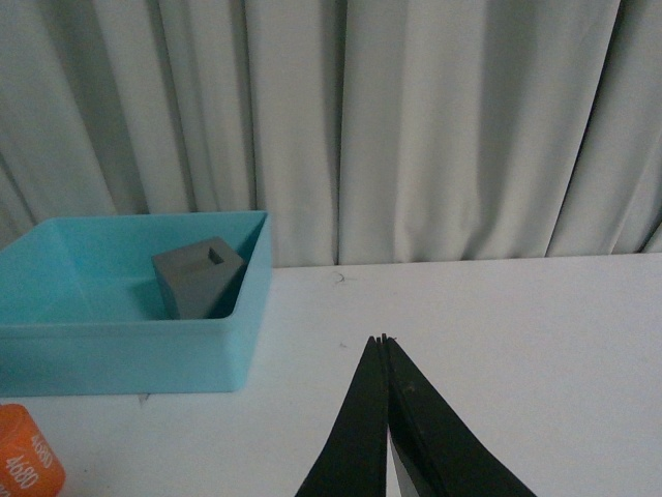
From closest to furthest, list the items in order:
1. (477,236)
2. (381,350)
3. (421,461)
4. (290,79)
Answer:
1. (421,461)
2. (381,350)
3. (290,79)
4. (477,236)

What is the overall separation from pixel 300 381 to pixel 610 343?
14.33 inches

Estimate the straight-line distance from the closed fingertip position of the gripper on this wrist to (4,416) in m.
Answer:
0.346

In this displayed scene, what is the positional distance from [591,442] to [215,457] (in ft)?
1.120

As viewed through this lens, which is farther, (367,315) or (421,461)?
(367,315)

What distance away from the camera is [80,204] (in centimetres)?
56.9

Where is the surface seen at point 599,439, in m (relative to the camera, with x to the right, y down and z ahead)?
(0.246, 0.171, 0.374)

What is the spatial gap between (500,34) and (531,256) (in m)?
0.330

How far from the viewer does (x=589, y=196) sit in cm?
57.0

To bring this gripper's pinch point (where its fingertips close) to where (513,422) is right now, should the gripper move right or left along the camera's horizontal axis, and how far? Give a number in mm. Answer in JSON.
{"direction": "right", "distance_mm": 166}

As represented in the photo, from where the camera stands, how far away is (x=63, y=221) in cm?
57.0

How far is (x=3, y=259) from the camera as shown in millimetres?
490

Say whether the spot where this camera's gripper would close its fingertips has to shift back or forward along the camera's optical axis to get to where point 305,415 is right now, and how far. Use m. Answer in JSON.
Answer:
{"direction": "forward", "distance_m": 0.305}

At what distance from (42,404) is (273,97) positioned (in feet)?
1.375

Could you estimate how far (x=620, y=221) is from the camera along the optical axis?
0.595 m

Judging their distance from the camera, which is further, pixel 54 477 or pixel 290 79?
pixel 290 79

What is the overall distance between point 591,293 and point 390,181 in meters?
0.317

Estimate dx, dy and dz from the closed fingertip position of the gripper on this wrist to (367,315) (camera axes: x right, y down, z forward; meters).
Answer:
(0.039, 0.058, 0.435)

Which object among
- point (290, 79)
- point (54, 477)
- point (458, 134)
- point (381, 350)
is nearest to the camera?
point (381, 350)

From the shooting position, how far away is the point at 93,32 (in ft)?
1.545

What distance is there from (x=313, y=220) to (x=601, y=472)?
1.402ft

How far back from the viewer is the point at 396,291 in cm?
57.9

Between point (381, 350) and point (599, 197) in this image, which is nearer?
point (381, 350)

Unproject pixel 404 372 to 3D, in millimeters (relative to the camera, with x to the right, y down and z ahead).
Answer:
(15, 24, 84)

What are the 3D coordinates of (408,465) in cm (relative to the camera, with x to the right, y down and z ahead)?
(1.4, 3.9, 7.6)

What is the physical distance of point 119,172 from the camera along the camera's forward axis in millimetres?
560

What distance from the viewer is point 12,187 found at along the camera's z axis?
0.562 metres
